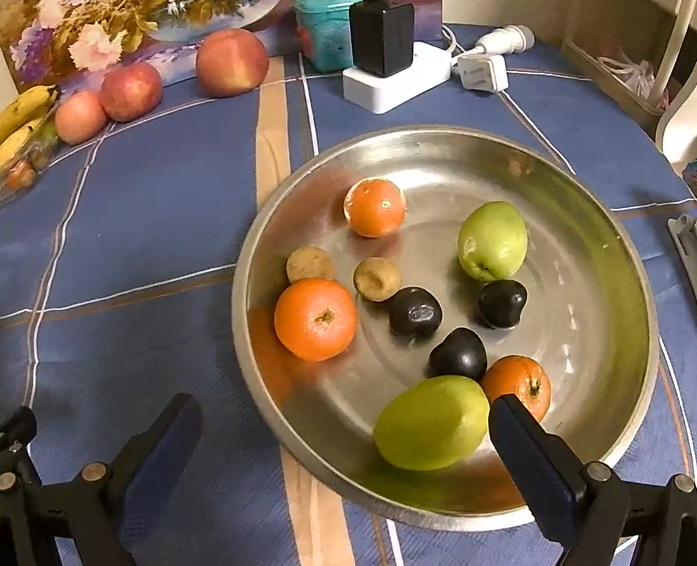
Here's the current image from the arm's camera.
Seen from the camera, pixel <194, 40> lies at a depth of 33cm.
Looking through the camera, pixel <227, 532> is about 13cm away.
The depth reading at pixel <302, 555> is 13cm.
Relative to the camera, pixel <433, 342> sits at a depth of 18cm.
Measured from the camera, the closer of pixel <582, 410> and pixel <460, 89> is pixel <582, 410>.
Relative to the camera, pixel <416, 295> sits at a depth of 18cm.
